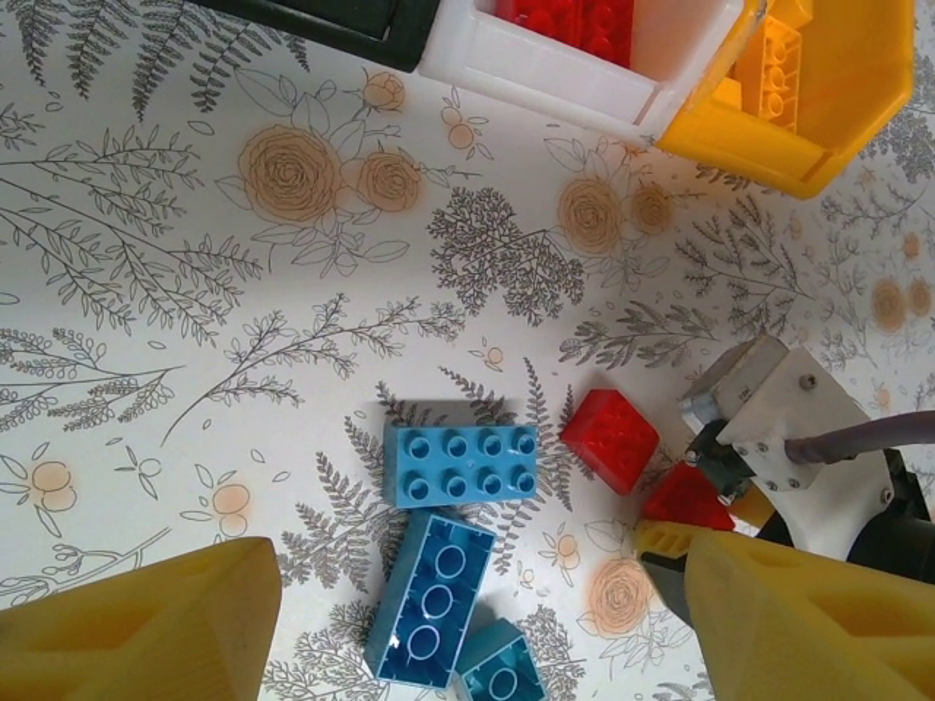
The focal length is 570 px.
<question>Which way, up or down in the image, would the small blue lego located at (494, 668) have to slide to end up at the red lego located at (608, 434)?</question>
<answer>up</answer>
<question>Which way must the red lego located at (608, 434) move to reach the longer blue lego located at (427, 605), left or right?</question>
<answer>left</answer>
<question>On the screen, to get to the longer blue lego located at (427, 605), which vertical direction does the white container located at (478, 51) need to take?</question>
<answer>down</answer>
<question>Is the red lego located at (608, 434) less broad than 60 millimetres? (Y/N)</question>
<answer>Y</answer>
